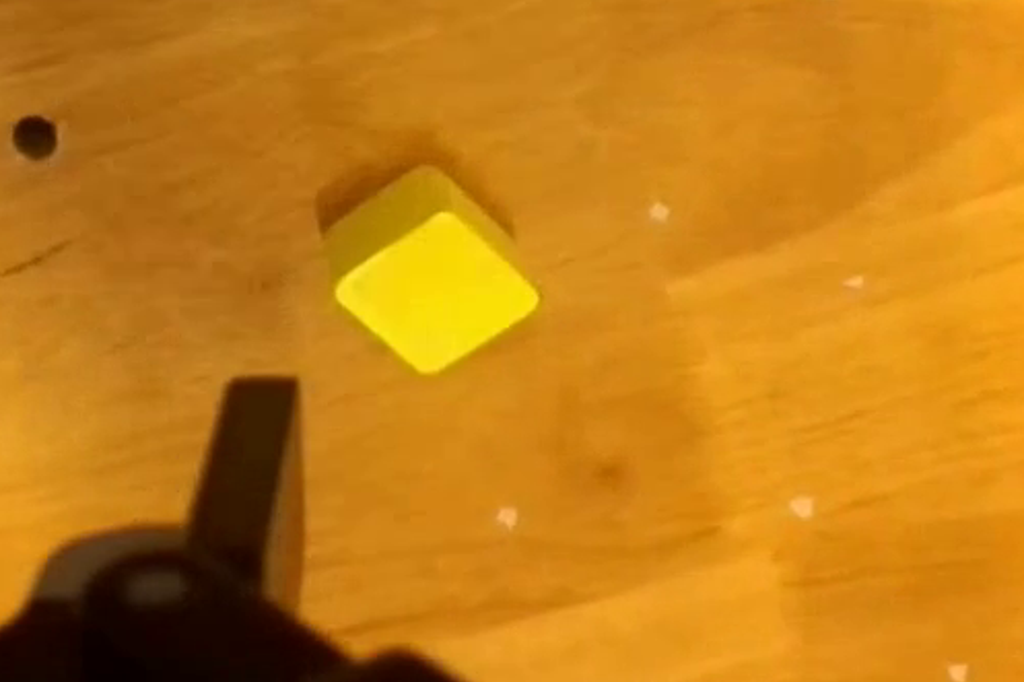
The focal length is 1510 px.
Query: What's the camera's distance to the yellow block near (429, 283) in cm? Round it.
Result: roughly 30 cm
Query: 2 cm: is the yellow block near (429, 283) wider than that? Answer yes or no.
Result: yes
